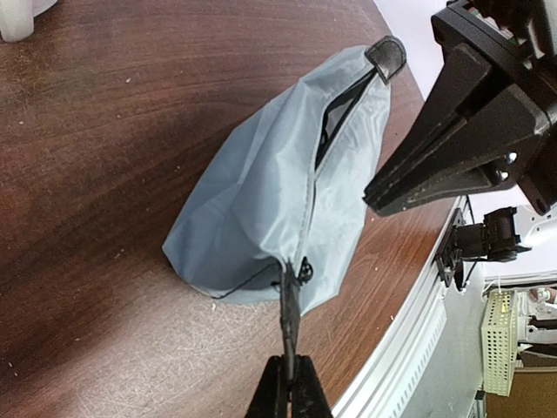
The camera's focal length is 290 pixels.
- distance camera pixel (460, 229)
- 47.7 cm
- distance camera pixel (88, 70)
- 14.3 cm
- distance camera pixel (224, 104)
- 21.2 cm
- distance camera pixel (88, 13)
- 14.2 cm
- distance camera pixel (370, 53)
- 18.2 cm
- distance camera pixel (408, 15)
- 49.8 cm
